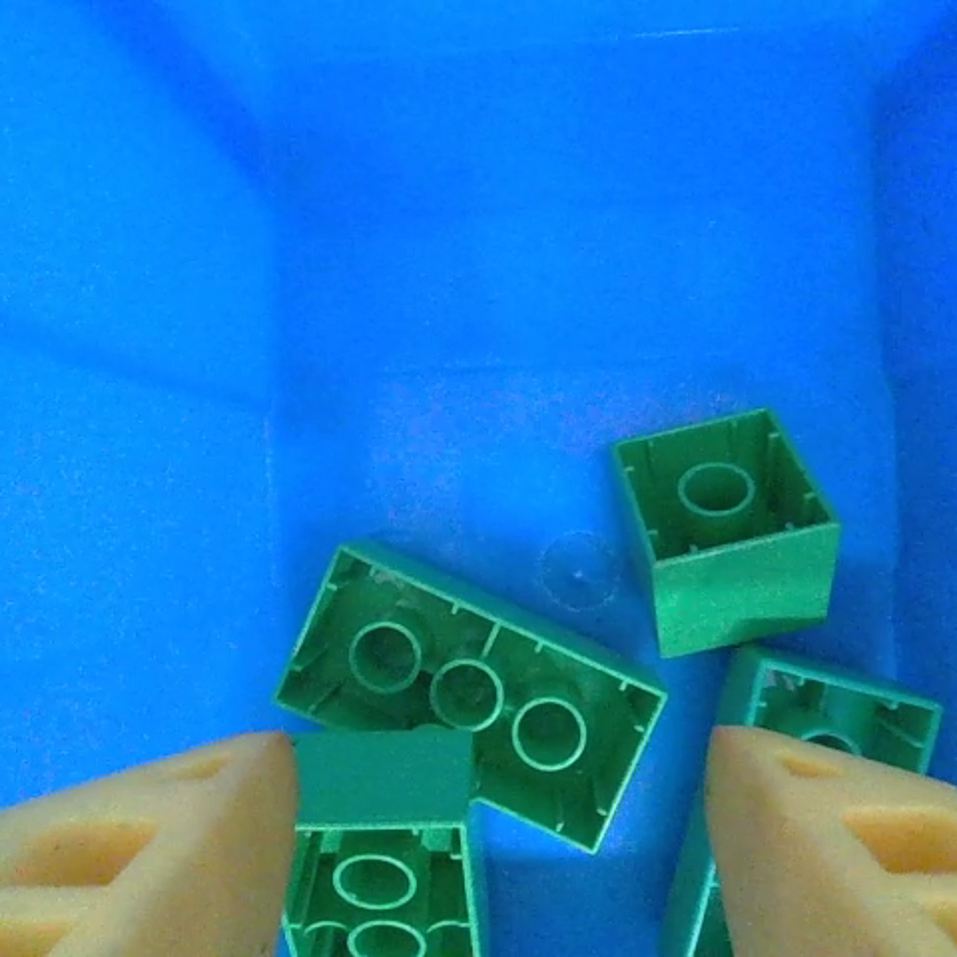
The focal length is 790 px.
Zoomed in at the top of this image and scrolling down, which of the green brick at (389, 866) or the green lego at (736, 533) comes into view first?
The green lego

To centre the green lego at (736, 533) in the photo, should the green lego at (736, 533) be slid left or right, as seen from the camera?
Left

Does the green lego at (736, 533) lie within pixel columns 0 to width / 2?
No

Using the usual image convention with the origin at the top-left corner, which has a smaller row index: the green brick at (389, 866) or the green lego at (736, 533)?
The green lego

